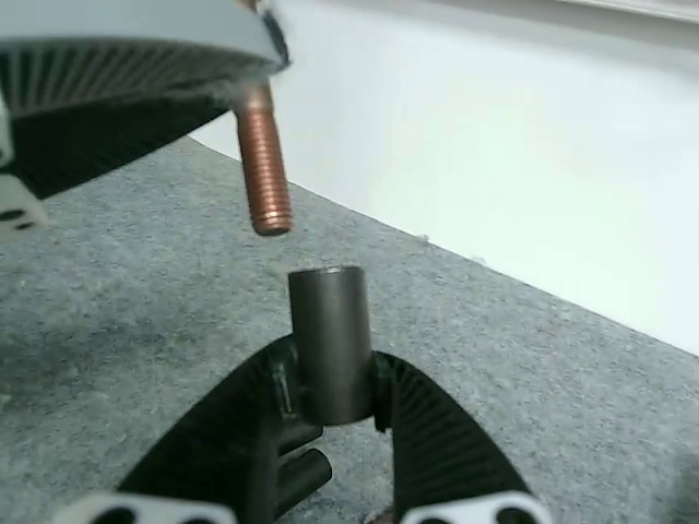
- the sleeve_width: 19 millimetres
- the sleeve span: 38 millimetres
